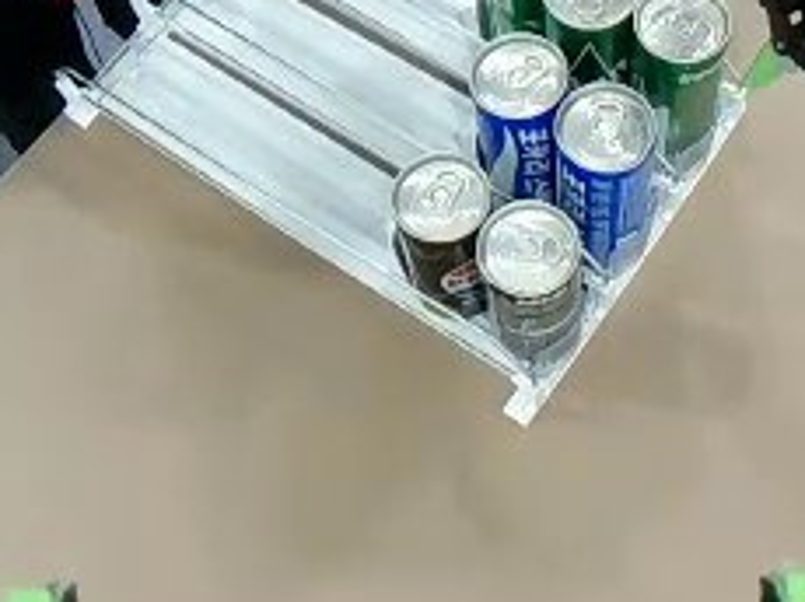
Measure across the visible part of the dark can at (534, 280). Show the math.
Actual size: about 4.5 cm
Opposite edges: (489, 284), (580, 277)
Size in pixels = sqrt((580 - 489)^2 + (284 - 277)^2) = 91 px
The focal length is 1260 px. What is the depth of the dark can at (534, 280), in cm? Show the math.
Distance from the camera = focal length * actual size / size in pixels = 1260 * 4.5 / 91 = 62.3 cm
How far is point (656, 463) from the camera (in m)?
0.696
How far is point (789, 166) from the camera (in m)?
0.763
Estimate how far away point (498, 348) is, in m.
0.722
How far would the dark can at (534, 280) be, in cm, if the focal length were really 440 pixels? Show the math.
Distance from the camera = focal length * actual size / size in pixels = 440 * 4.5 / 91 = 21.8 cm
